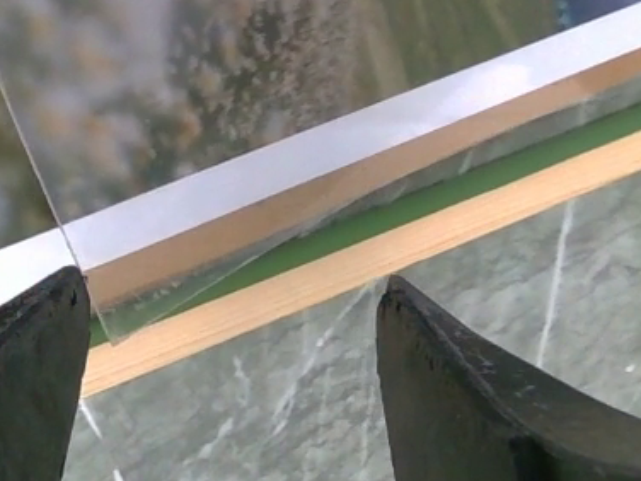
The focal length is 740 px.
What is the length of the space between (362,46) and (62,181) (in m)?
0.102

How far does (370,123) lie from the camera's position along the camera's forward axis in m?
0.243

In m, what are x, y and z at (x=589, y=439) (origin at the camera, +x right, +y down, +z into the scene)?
(0.025, 0.019, 0.073)

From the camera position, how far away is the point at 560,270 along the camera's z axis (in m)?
0.300

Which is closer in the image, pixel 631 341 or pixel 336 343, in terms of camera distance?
pixel 336 343

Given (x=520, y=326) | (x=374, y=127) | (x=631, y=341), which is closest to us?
(x=374, y=127)

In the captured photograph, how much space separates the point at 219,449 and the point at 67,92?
140mm

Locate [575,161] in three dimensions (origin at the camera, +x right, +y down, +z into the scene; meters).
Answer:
(0.089, -0.028, 0.263)

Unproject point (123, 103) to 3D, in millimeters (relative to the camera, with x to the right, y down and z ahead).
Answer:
(-58, -41, 211)

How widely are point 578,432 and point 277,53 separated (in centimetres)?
17.0

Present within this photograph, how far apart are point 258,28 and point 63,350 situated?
0.127 meters

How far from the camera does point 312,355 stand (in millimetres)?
272

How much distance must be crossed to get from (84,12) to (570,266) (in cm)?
20.8

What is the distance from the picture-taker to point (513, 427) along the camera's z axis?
7.8cm

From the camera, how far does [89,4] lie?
199mm

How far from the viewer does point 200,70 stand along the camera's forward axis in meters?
0.216

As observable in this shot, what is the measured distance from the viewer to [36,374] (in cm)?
11.1

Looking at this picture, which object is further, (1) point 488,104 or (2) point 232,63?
(1) point 488,104

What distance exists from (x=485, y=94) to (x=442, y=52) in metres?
0.023

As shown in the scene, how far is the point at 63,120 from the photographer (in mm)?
207

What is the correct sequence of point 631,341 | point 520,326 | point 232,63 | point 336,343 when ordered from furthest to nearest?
point 631,341
point 520,326
point 336,343
point 232,63

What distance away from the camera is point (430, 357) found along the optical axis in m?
0.105

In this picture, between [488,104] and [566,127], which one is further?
[566,127]
